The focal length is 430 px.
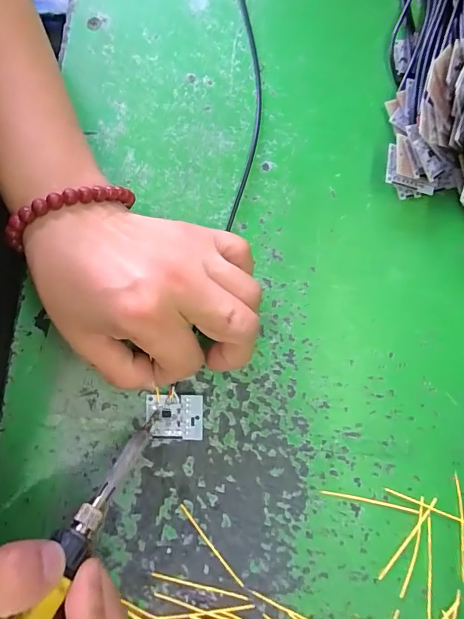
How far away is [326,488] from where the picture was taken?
247mm

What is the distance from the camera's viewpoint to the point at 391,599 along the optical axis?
243 millimetres

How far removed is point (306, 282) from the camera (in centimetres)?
25.7

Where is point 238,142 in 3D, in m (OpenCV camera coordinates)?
(0.004, -0.107, 0.264)

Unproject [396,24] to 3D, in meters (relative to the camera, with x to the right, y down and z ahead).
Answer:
(0.107, -0.186, 0.267)

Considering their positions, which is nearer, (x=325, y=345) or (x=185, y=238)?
(x=185, y=238)

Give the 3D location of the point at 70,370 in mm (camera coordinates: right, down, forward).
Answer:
(-95, 35, 253)

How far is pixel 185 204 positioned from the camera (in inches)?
10.32

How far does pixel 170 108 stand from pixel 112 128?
3.9 cm

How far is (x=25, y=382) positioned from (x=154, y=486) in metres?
0.096

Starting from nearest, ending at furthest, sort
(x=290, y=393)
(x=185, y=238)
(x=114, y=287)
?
(x=114, y=287), (x=185, y=238), (x=290, y=393)

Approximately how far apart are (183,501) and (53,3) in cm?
34.7

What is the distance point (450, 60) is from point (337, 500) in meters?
0.253

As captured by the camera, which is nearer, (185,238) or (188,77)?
(185,238)

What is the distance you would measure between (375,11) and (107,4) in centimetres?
17.9

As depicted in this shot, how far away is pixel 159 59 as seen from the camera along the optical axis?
27.0 centimetres

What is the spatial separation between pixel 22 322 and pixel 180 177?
0.130 meters

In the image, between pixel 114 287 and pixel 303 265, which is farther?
pixel 303 265

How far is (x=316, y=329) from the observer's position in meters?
0.255

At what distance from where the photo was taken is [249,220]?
261mm

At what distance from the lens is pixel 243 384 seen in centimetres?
25.2

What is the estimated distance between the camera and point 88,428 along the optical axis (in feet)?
0.819

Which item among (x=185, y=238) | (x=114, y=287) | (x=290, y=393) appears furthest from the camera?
(x=290, y=393)
